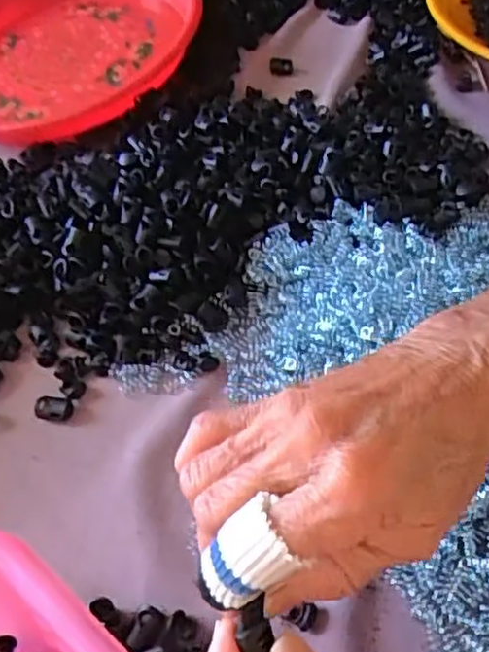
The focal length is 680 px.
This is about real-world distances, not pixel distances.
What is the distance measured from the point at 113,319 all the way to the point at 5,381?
0.08 m

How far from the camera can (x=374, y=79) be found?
21.95 inches

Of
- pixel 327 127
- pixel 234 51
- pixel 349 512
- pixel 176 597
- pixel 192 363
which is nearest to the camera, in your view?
pixel 349 512

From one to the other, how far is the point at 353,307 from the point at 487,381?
175 millimetres

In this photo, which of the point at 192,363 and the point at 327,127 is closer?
the point at 192,363

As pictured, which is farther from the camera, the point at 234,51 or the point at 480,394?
the point at 234,51

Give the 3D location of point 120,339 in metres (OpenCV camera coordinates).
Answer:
(-0.076, 0.007, 0.435)

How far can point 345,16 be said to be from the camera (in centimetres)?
63.0

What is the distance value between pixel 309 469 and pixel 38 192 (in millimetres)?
356

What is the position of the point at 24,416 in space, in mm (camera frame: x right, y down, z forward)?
(-130, 53, 430)

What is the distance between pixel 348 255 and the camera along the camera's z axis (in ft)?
1.41

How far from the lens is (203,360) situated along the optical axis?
424mm

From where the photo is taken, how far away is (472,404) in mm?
230

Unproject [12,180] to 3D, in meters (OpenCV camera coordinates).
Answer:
(-0.174, -0.112, 0.534)

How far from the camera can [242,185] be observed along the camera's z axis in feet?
1.56

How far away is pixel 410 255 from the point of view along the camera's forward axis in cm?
42.0

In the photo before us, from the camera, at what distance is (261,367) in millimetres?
418

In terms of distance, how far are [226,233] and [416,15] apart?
0.30 m

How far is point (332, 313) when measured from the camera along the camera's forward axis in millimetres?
411

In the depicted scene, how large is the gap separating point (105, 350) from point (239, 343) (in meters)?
0.08

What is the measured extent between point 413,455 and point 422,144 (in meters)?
0.36

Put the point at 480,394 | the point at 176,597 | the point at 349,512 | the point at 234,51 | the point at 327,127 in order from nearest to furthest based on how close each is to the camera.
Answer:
the point at 349,512, the point at 480,394, the point at 176,597, the point at 327,127, the point at 234,51

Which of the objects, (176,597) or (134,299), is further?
(134,299)
